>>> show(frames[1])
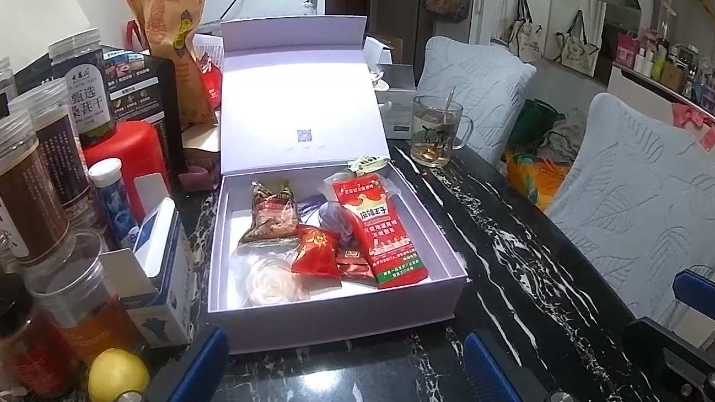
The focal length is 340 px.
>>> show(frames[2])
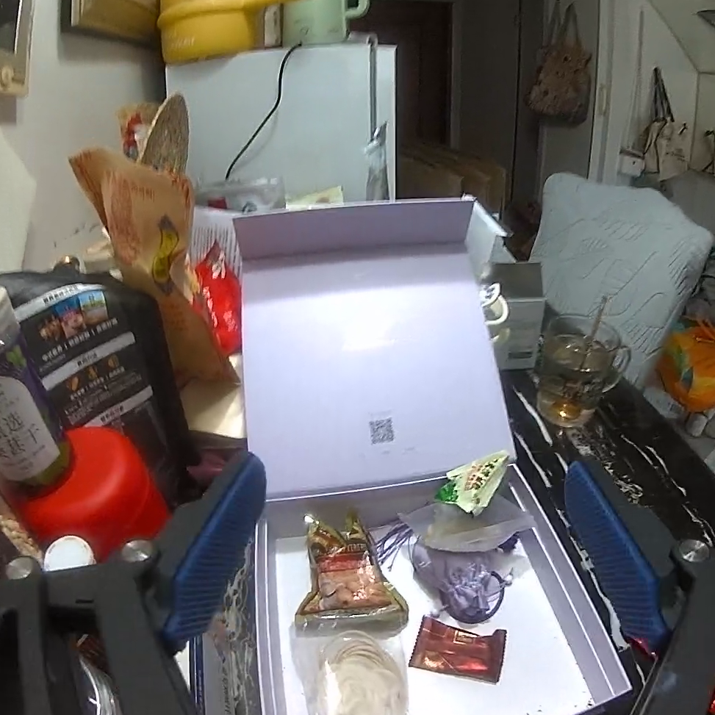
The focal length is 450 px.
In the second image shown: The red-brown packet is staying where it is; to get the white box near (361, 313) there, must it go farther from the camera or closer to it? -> closer
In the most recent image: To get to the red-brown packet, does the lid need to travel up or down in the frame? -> down
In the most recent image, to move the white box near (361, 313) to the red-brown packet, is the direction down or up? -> down
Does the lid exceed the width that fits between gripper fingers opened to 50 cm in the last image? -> no
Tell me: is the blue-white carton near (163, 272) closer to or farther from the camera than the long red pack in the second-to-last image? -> closer
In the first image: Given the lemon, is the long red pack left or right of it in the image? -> right
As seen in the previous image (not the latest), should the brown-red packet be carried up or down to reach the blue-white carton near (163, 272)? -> down
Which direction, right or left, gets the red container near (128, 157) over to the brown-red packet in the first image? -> right
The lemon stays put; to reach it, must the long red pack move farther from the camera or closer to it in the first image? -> closer
